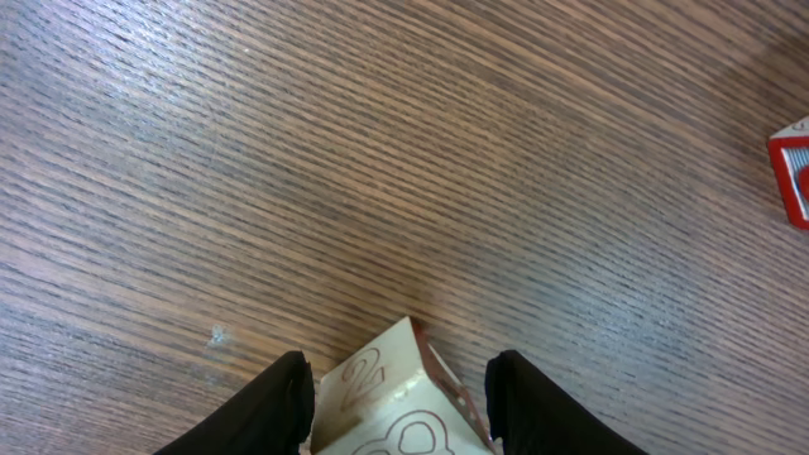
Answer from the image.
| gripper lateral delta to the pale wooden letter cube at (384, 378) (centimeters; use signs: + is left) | +0.4 |
